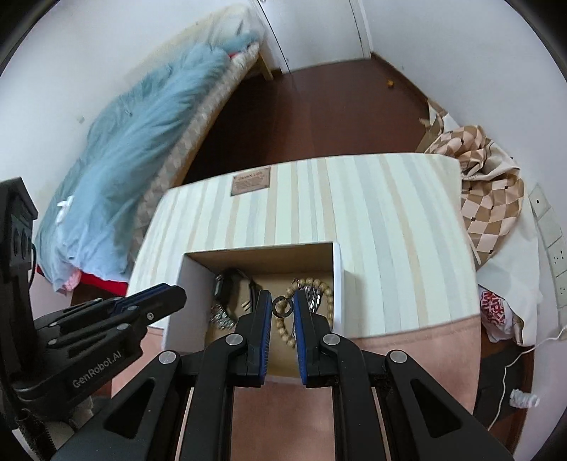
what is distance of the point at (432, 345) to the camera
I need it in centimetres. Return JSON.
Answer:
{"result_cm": 16.8}
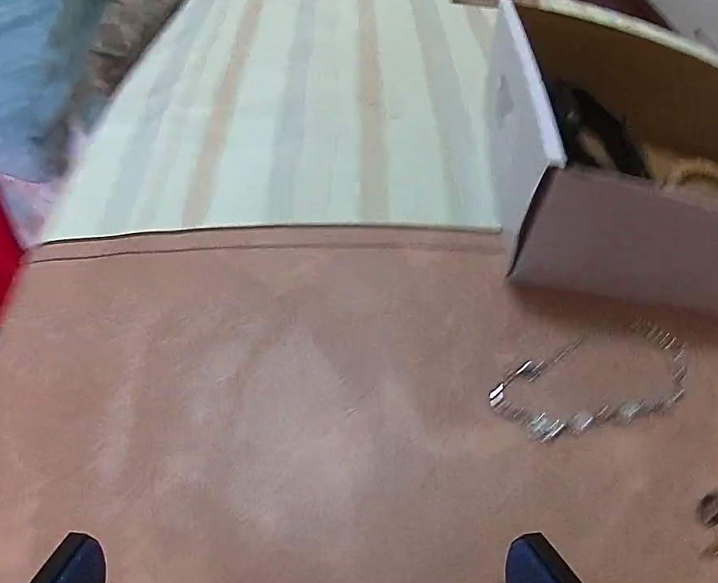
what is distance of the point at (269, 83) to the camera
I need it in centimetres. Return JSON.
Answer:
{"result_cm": 27.1}
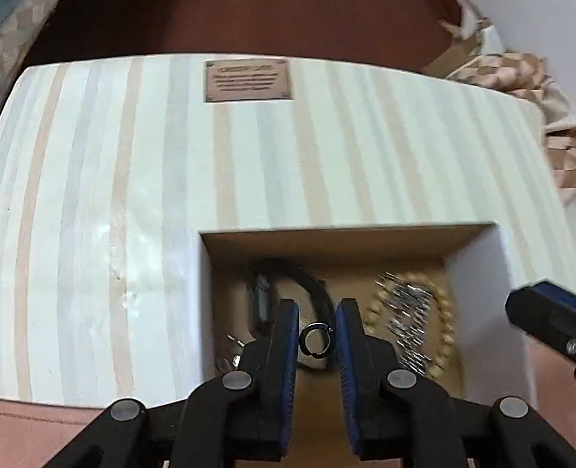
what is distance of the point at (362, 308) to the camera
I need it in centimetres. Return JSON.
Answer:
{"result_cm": 23.8}
